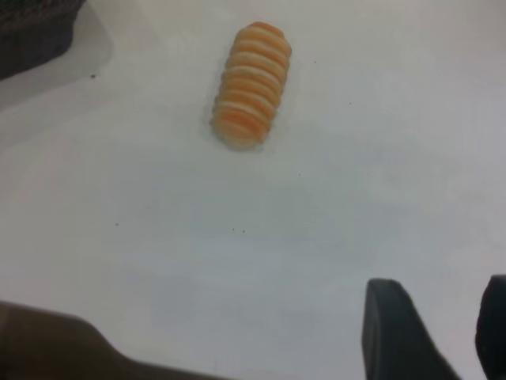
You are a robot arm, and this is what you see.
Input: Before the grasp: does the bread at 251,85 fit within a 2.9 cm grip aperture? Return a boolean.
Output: false
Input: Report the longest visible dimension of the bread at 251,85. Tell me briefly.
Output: Estimated 13.9 cm.
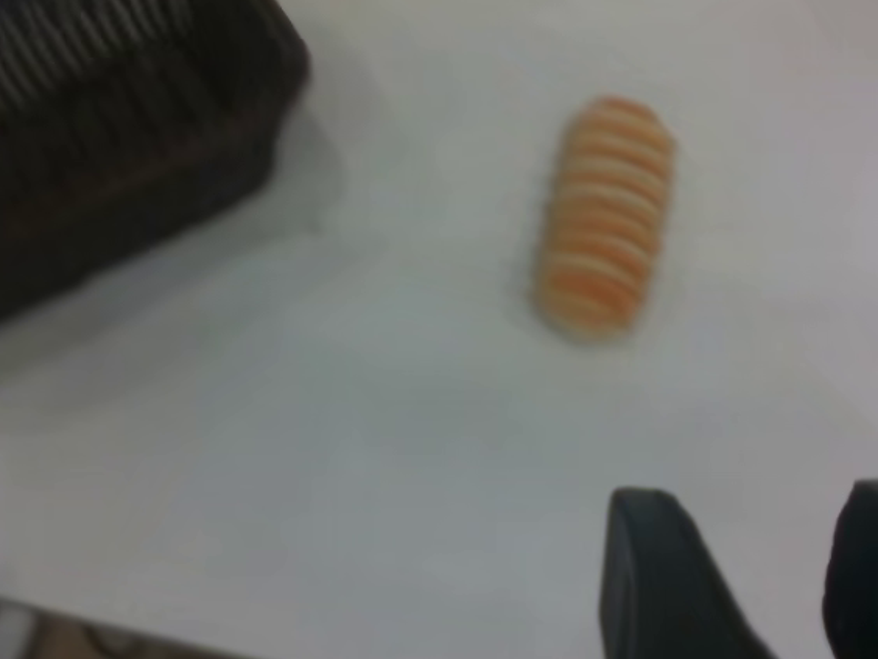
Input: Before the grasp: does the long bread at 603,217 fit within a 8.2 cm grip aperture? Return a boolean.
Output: true
